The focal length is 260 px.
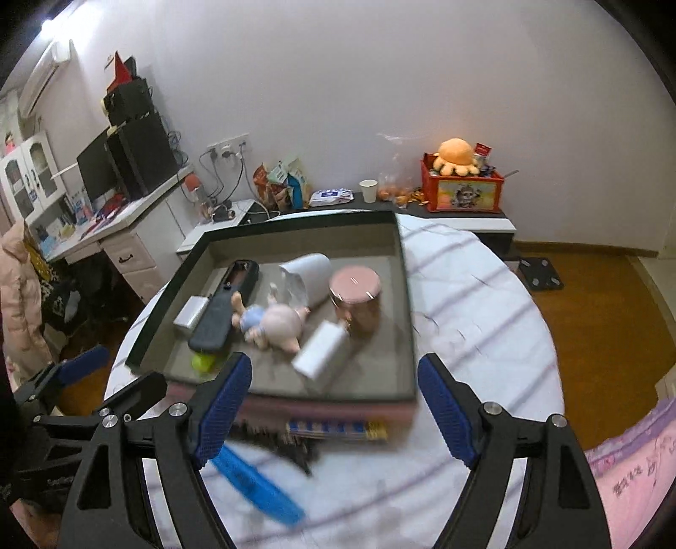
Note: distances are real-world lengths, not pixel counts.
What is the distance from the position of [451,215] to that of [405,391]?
3.085 ft

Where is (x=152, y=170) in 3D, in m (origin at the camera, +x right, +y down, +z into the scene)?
(-0.837, -0.548, 0.899)

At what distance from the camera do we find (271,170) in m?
1.149

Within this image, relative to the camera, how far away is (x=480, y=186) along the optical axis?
0.855m

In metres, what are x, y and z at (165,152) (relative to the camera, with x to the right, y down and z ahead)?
(-0.824, -0.671, 0.953)

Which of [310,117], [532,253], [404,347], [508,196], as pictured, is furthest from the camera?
[532,253]

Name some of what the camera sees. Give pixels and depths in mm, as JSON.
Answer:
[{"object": "tray", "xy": [405, 295], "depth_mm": 229}, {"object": "round table", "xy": [486, 304], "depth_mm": 251}]

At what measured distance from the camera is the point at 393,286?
0.293 m

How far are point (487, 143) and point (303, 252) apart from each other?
111.7 centimetres

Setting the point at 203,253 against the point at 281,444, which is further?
the point at 203,253

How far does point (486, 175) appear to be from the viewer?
2.838 feet

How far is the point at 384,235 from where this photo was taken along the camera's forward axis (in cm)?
32.6

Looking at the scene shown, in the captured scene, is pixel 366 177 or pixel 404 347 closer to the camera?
pixel 404 347

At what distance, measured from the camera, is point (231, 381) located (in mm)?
92

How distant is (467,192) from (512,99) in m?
0.568

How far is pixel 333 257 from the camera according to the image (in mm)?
347

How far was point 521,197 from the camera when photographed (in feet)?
3.438

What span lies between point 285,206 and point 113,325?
1.527 metres
